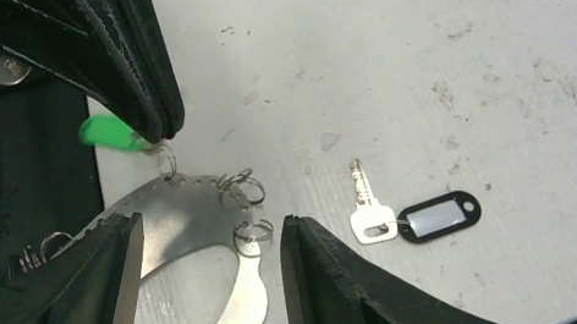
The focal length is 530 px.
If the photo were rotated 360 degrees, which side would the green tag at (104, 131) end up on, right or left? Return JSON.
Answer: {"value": "left"}
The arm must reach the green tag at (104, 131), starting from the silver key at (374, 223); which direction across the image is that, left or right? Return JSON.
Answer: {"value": "left"}
